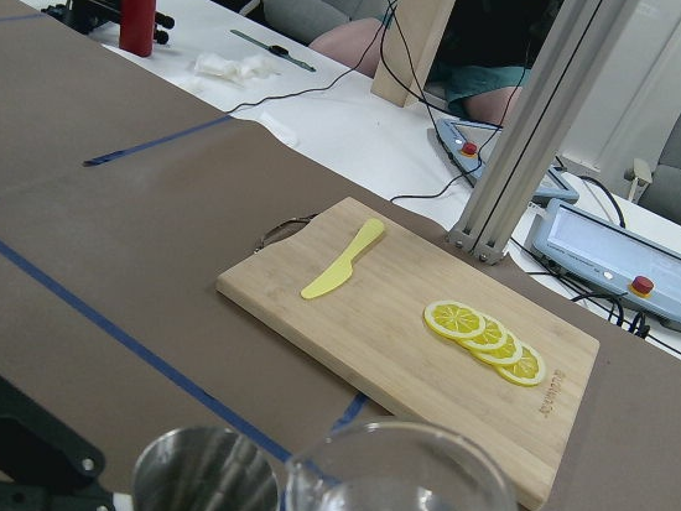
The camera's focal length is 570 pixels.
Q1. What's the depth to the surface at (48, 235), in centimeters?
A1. Around 53.7 cm.

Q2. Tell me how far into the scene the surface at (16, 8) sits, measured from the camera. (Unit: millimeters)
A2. Around 931 mm.

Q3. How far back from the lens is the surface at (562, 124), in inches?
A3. Around 22.9 in.

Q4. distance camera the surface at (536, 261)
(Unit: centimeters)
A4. Around 94.5 cm.

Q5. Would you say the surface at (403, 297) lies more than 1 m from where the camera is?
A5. No.

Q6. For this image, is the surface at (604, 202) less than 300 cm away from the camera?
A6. Yes.

